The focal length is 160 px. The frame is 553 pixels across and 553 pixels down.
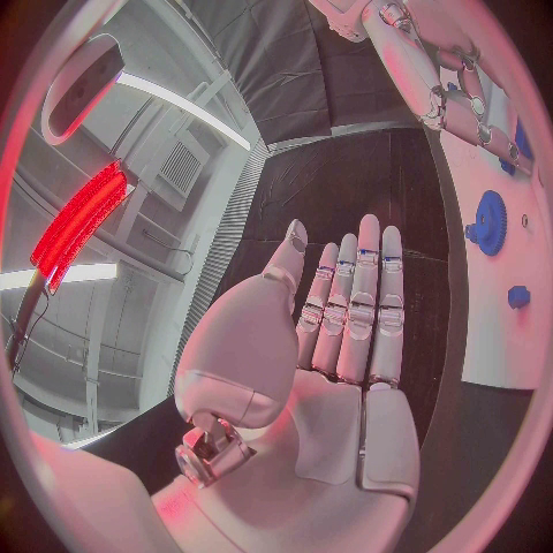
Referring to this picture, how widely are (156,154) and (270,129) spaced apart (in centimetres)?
158.0

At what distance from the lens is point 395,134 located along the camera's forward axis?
69.0 cm

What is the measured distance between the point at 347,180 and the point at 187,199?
2.399 meters

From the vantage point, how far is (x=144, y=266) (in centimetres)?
132.2

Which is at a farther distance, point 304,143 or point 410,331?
point 304,143

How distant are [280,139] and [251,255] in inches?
34.98

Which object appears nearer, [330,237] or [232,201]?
[330,237]

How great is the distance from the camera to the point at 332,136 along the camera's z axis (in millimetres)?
990

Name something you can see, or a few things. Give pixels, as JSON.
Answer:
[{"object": "gear", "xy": [489, 220]}, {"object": "small blue peg", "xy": [519, 297]}]

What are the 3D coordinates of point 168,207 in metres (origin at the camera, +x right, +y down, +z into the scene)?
(-1.679, -0.862, 1.937)

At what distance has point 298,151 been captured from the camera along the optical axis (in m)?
1.140

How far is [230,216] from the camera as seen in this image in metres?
1.474

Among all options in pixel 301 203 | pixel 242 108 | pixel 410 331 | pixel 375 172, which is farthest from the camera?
pixel 242 108

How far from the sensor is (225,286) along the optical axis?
1.209 metres

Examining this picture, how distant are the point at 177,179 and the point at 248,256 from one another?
5.855 feet

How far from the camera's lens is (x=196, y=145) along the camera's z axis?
189.1 centimetres

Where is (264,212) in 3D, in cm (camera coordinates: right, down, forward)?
(-11.3, -41.1, 116.5)

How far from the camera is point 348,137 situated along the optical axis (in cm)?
90.3
